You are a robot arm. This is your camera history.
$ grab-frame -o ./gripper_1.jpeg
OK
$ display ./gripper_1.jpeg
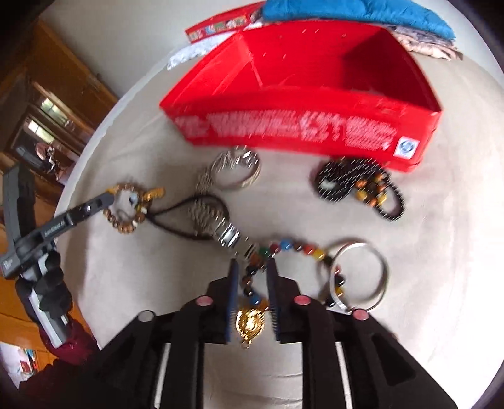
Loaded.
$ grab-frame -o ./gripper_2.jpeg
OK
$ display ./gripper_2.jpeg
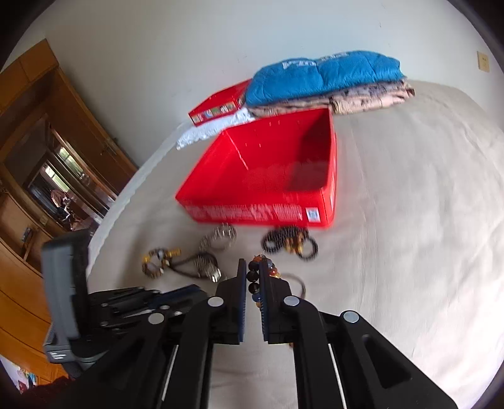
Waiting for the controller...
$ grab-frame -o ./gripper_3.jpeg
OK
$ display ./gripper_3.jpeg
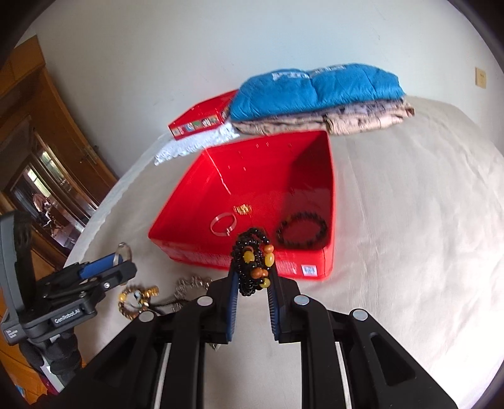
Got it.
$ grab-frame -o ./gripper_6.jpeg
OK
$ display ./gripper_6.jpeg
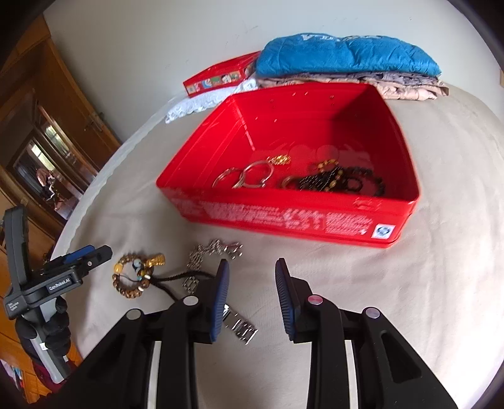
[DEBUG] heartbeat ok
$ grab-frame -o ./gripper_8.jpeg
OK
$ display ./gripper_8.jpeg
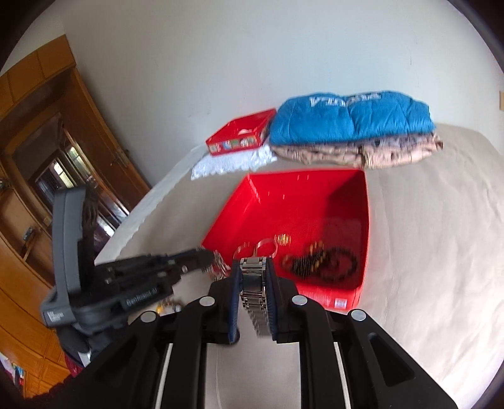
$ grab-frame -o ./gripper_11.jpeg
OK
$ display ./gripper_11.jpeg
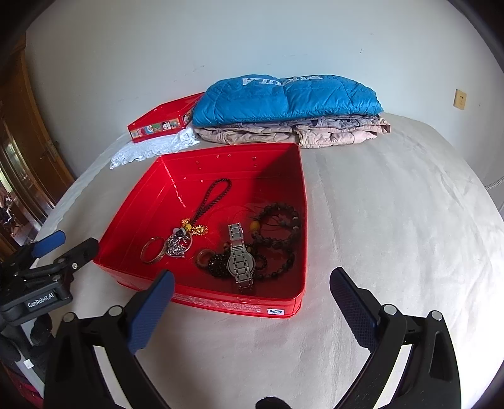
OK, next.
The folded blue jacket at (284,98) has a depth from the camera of 38.1 cm.
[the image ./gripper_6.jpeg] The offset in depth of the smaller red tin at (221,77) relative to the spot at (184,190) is 29.2 cm.
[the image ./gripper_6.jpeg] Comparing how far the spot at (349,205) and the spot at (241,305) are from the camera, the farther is the spot at (241,305).
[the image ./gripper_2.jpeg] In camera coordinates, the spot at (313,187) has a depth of 29.2 cm.
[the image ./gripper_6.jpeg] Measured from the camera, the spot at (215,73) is 46.2 cm away.
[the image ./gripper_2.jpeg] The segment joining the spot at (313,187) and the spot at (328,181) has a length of 9.4 cm.
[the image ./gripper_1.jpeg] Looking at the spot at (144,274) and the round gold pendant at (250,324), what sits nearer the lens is the round gold pendant at (250,324).
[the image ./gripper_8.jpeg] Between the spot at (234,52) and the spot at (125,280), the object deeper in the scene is the spot at (234,52).
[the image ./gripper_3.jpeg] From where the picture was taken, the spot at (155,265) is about 30.7 cm away.
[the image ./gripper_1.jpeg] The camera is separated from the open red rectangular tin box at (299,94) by 10.4 cm.
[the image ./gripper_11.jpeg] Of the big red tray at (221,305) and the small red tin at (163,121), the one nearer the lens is the big red tray.
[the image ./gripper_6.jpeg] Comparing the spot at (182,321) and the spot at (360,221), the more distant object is the spot at (360,221).
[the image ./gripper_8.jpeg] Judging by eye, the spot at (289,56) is 53.0 cm from the camera.
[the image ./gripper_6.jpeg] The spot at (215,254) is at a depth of 20.0 cm.
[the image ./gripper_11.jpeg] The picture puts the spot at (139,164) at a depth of 46.4 cm.
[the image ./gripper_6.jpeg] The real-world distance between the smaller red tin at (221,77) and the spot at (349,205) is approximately 55.7 cm.
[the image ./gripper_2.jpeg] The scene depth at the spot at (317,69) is 39.4 cm.
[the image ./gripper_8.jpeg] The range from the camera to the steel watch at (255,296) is 11.2 cm.
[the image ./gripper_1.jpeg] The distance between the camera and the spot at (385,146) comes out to 11.1 cm.
